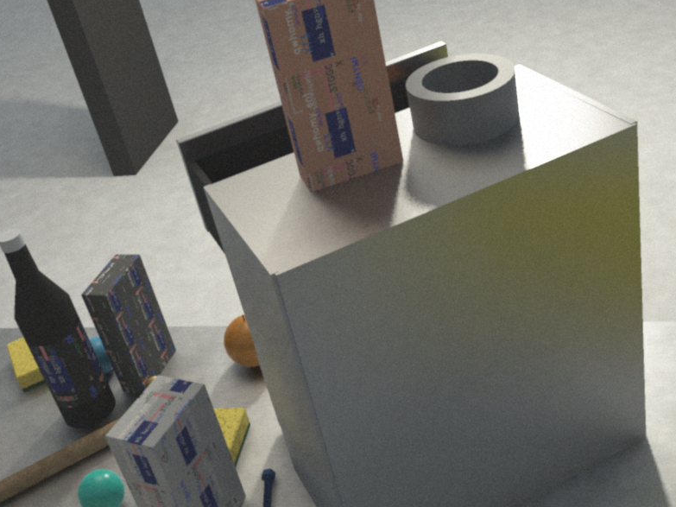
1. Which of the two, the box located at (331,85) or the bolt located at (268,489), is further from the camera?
bolt
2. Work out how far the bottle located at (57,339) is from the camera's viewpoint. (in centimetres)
122.2
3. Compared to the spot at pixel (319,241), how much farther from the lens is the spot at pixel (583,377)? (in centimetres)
18.6
